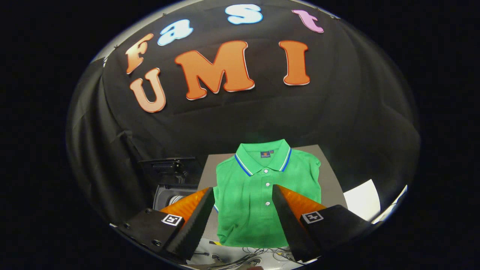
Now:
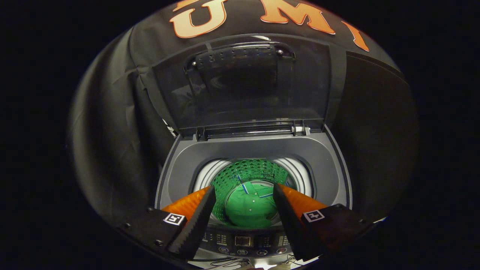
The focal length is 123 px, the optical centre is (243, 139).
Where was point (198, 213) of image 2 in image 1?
on the gripper
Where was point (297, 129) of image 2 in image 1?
hidden
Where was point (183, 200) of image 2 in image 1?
on the gripper
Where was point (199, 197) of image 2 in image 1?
on the gripper
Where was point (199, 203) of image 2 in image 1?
on the gripper
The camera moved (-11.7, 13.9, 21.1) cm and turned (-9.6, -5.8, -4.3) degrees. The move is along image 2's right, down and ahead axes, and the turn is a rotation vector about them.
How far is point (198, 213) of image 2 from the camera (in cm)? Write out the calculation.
In image 1: it moves with the camera, so can't triangulate
Depth: about 8.2 cm
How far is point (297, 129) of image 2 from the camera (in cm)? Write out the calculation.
In image 1: hidden, so can't triangulate
Depth: about 18.9 cm
